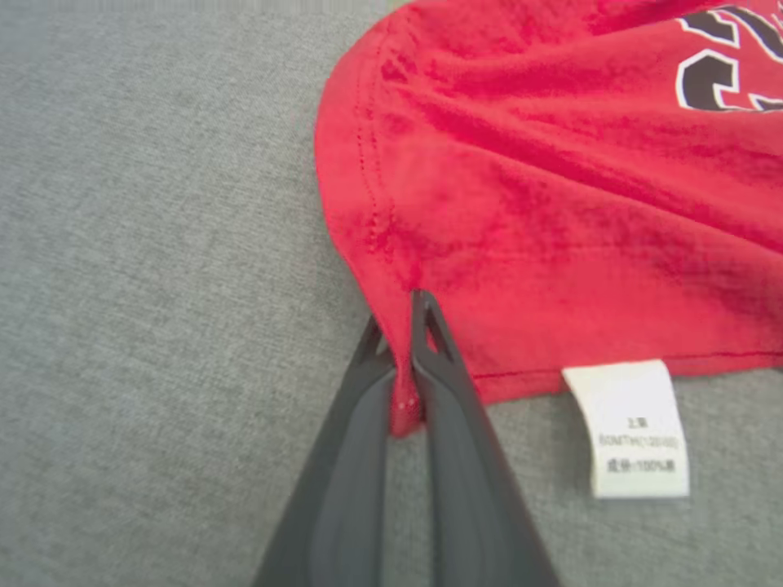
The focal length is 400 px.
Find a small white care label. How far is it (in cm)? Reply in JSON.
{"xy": [625, 390], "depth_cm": 10.4}
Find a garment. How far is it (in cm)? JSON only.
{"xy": [613, 165], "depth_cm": 13.9}
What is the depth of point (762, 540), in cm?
9.4
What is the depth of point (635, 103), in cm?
15.6
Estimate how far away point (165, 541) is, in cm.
8.8
